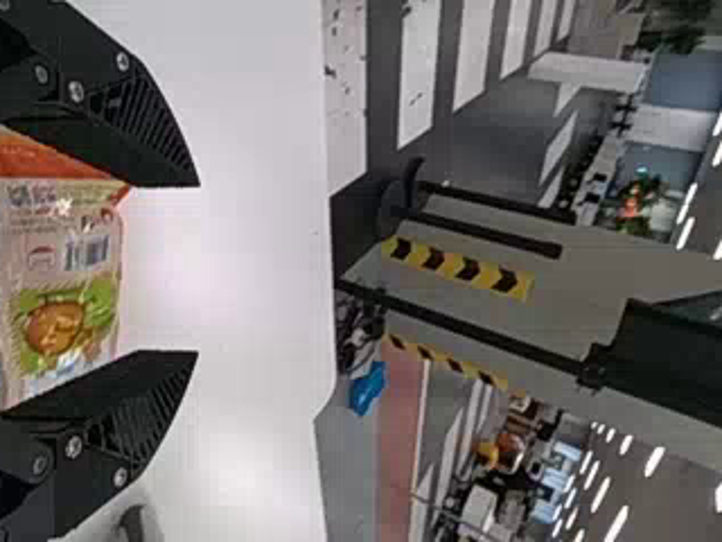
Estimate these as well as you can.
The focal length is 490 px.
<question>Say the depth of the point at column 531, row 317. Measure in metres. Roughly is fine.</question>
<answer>About 2.37 m</answer>
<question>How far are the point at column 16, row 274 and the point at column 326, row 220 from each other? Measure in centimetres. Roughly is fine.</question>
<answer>About 37 cm</answer>
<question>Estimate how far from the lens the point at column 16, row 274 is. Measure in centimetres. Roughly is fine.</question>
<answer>About 31 cm</answer>
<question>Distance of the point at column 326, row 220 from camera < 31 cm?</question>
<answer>No</answer>
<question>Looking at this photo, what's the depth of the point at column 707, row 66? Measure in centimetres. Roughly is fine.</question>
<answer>About 1150 cm</answer>
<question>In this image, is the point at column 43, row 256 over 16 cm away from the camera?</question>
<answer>Yes</answer>
